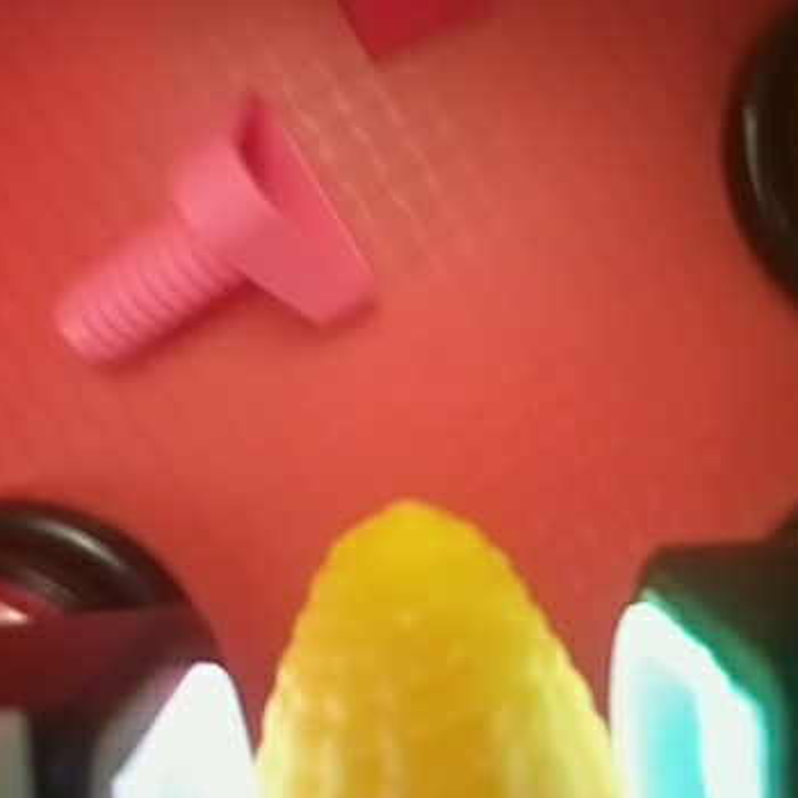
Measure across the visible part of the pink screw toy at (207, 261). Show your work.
Real size ≈ 6.2 cm
Edges: (73, 346), (320, 191)
Size in pixels = √((320 − 73)² + (346 − 191)²) = 292 px
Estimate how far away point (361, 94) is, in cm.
16.2
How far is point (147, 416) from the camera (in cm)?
16.4
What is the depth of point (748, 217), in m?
0.16
